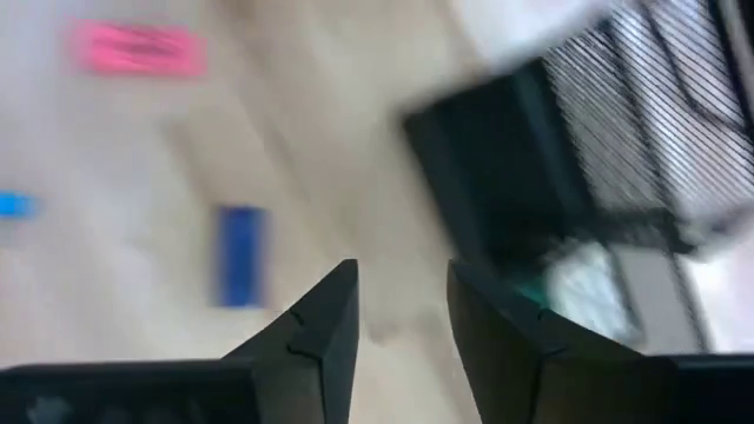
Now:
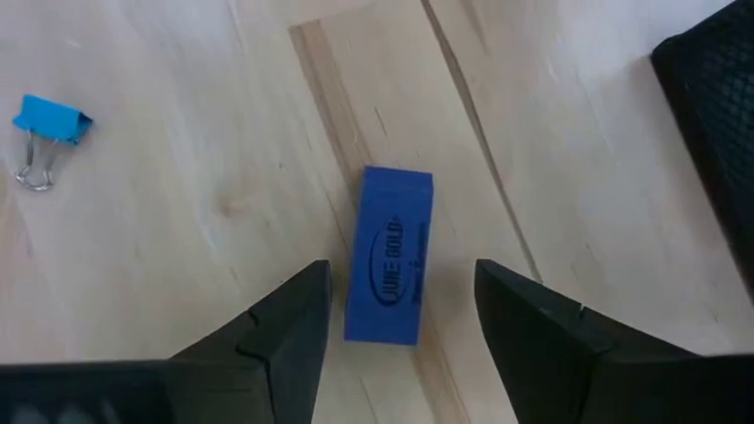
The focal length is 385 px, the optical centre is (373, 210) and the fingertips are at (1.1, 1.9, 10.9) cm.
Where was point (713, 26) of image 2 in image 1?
[443, 106]
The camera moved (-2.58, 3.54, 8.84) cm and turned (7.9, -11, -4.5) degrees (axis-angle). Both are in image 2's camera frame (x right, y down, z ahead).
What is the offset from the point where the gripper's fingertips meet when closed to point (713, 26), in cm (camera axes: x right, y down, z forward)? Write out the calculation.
Match in image 1: (443, 106)
Lens distortion: small
Without the rotation = (443, 106) rotated by (-7.9, 11, 4.5) degrees = (526, 166)
Shift in x = 526 − 713 = -187 px
Pixels from centre = 526 − 373 = 153 px
Depth = (focal length × move right − pixels from centre × move ahead) / shift = (385 × (-2.58) − 153 × 8.84) / (-187) = (-993.3 − 1352.52) / (-187) = -2345.82 / (-187) = 12.5 cm
Right of the camera ≈ 11.2 cm
Down from the camera ≈ -6.1 cm
From the fingertips = (right, down, depth) − fingertips = (11.2, -6.1, 12.5) − (1.1, 1.9, 10.9) = (10.1, -8.0, 1.6) cm
Would the fingertips close on that exact spot? no
